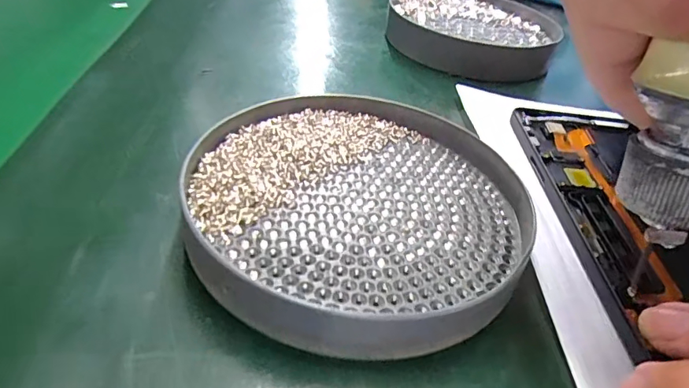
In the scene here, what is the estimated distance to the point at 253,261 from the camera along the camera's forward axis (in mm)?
144

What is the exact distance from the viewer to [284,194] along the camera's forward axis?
0.552ft

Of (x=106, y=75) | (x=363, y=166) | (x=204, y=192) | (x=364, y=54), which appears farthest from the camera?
(x=364, y=54)

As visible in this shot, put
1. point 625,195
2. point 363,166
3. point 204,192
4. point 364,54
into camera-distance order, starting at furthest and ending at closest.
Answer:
point 364,54 → point 363,166 → point 204,192 → point 625,195

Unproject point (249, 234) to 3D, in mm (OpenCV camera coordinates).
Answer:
(-29, 12, 152)

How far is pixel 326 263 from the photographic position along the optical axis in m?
0.146

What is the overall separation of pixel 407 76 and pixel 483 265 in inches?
6.15

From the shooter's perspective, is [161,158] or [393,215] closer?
[393,215]

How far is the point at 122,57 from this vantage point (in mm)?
267

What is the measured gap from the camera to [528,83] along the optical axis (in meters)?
0.291

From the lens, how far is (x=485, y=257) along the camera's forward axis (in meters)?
0.156

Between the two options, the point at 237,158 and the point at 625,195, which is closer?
the point at 625,195

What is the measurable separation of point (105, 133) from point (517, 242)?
0.547 feet

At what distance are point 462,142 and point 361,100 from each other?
0.153 ft

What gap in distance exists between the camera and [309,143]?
0.621 ft

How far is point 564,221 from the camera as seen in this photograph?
183 mm

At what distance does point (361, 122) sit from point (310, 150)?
0.106 feet

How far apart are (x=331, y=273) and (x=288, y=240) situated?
0.018m

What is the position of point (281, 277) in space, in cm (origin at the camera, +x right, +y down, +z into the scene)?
(-1.8, 2.3, 14.1)

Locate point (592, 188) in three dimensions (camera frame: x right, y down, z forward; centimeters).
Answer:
(10.3, -0.2, 19.8)

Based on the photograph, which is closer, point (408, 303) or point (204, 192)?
point (408, 303)

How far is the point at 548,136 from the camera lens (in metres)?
0.232

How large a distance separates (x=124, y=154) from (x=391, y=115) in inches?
4.25
